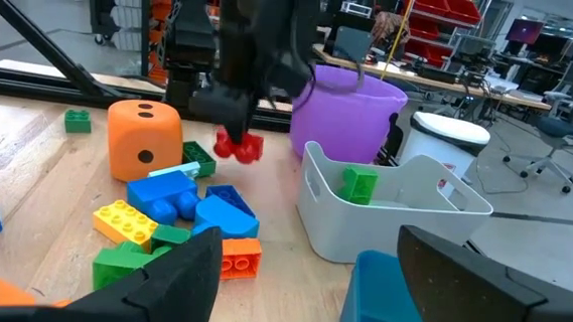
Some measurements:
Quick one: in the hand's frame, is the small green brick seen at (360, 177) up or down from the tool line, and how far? It's 0.076m down in the gripper's frame.
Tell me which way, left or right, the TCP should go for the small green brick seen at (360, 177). I'd say right.
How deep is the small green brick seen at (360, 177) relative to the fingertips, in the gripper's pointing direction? The small green brick seen at (360, 177): 0.274m.
